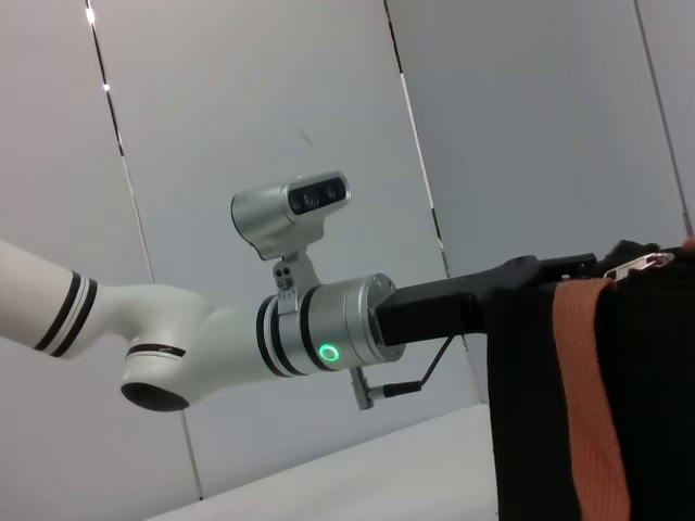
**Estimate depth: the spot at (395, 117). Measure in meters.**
~0.968 meters.

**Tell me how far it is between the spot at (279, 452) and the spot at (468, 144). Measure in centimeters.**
~46.7 centimeters.

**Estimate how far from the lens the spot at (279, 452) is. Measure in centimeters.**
~83.0 centimeters.

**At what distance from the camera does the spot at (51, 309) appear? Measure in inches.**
~18.5 inches.

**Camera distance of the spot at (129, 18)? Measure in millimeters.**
~828 millimeters.

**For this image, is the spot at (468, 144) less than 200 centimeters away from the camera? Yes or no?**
Yes.

